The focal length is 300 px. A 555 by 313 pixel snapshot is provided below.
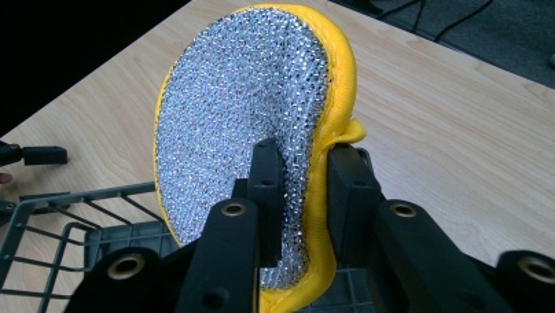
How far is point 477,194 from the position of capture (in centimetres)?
24.0

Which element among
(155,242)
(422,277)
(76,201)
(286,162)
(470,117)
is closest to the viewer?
(422,277)

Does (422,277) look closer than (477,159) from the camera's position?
Yes

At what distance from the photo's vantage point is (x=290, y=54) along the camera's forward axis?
0.300 feet

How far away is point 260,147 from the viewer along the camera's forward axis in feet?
0.31

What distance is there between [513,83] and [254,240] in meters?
0.33

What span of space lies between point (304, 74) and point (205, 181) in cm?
6.4

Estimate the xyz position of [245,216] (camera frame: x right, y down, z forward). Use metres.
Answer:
(-0.007, 0.014, 0.069)

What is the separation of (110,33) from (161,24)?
0.19 metres

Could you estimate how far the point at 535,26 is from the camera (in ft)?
3.56

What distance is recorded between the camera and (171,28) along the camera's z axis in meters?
0.44

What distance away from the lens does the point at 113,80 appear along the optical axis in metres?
0.41

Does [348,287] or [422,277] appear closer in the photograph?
[422,277]

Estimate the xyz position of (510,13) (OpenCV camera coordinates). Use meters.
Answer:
(0.897, -0.553, 1.138)

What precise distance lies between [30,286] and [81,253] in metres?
0.05

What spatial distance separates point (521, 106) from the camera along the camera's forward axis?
0.884 feet

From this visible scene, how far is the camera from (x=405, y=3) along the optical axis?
128.0 cm

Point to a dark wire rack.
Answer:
(62, 227)
